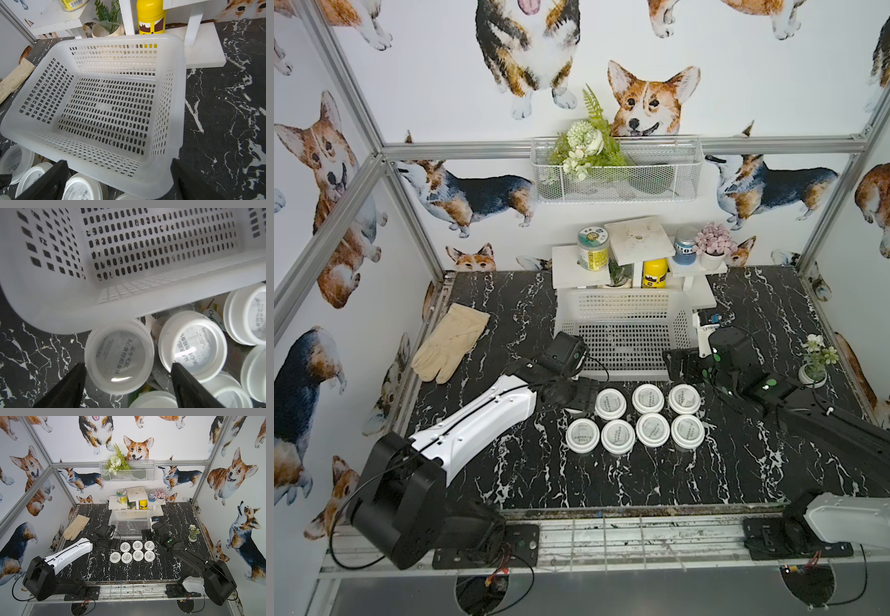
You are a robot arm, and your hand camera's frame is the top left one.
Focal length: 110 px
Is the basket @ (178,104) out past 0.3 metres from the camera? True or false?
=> false
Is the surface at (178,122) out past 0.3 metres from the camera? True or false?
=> false
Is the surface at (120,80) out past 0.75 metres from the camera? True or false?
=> false
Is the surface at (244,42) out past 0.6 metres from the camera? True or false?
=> false
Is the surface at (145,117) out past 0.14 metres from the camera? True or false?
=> true
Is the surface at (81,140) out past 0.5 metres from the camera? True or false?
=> false
